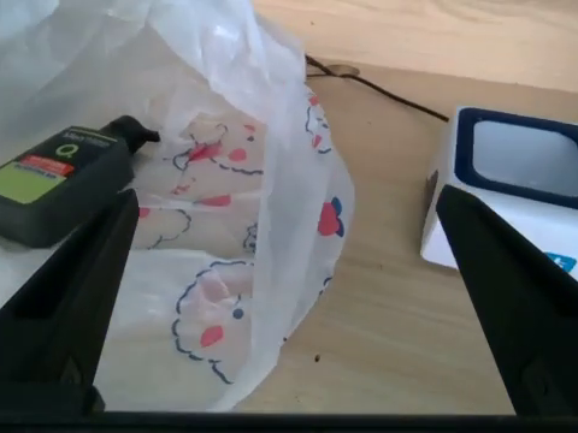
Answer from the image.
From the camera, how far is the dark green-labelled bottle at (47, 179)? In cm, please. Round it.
26 cm
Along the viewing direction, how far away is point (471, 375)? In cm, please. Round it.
22 cm
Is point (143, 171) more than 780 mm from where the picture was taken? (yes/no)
no
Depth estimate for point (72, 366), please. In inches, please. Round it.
3 in
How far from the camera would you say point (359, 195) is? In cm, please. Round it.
33 cm
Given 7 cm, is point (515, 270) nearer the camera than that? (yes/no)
no
